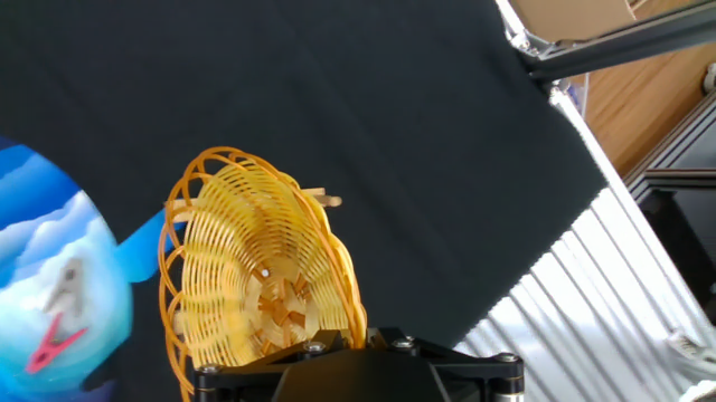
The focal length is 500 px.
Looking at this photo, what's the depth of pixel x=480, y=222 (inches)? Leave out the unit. 24.5
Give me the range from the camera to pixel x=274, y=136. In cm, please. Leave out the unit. 53.7
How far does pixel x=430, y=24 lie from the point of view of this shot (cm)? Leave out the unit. 58.6
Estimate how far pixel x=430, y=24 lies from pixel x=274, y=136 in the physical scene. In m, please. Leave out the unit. 0.225
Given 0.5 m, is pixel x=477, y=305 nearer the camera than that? no
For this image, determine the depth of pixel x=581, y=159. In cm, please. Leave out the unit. 66.6
